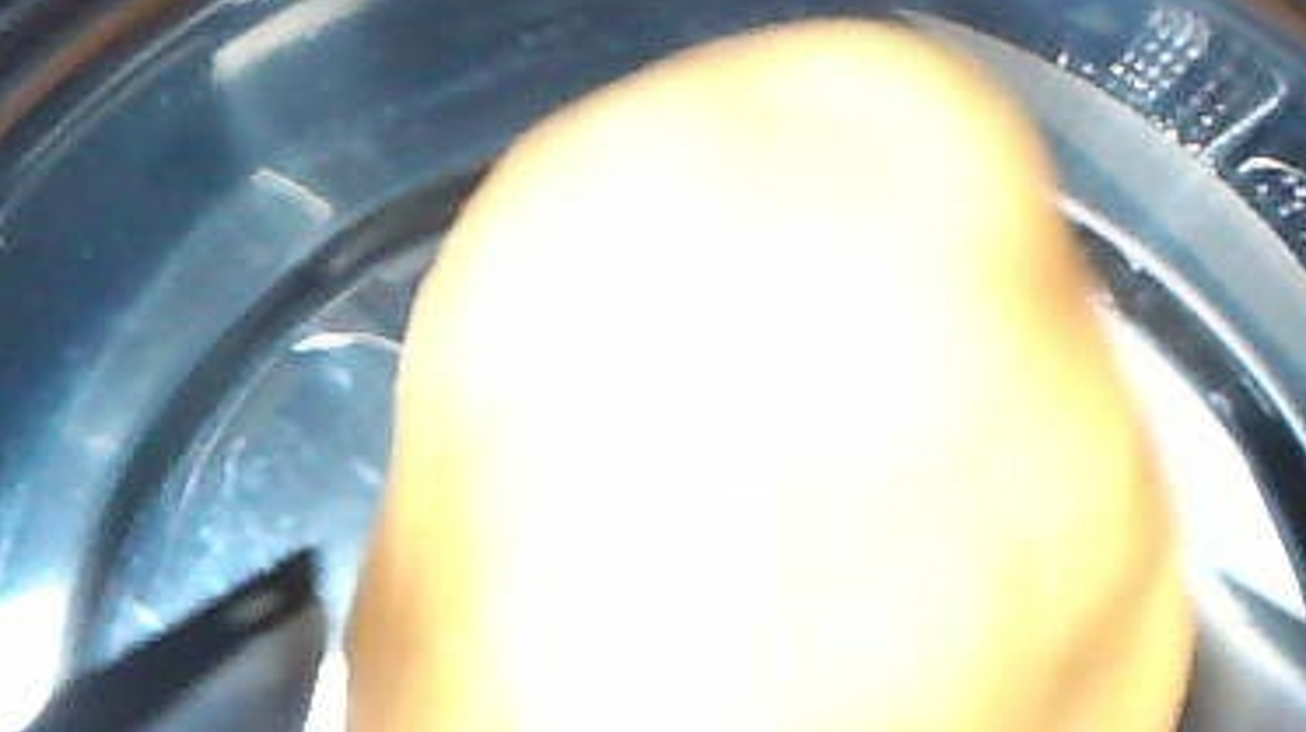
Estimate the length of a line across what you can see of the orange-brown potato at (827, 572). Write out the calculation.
Real span ≈ 5.6 cm
Edge pixels: (362, 572), (1188, 572)
Apparent span = 1188 - 362 = 826 px
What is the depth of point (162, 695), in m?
0.100
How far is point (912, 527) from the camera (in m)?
0.092
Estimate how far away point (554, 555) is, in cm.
9.1
